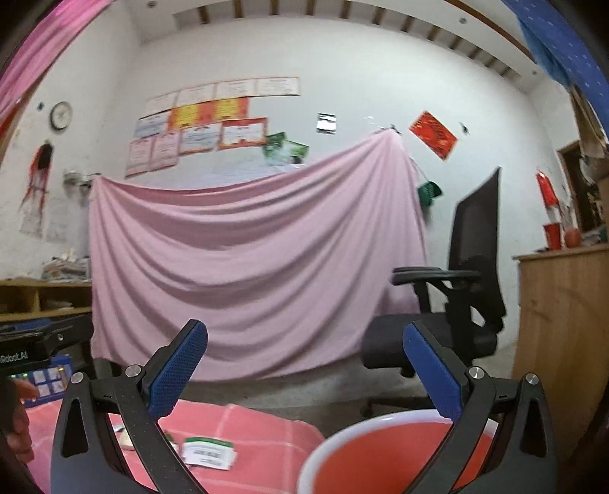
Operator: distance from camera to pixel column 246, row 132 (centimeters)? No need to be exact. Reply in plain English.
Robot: Measured from the camera, pixel column 246, row 132 is 118 centimeters away.
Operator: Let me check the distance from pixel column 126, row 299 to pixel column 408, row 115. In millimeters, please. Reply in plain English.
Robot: The segment joining pixel column 126, row 299 and pixel column 408, row 115 has a length of 2039 millimeters.
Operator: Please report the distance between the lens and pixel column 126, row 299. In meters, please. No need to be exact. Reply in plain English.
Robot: The distance from the camera to pixel column 126, row 299 is 0.94 meters.
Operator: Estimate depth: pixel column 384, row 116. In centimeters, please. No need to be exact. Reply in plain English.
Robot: The camera sees pixel column 384, row 116 at a depth of 126 centimeters.
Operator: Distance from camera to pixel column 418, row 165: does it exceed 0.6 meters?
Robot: Yep.
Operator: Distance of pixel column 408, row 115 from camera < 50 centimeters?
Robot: Nope.
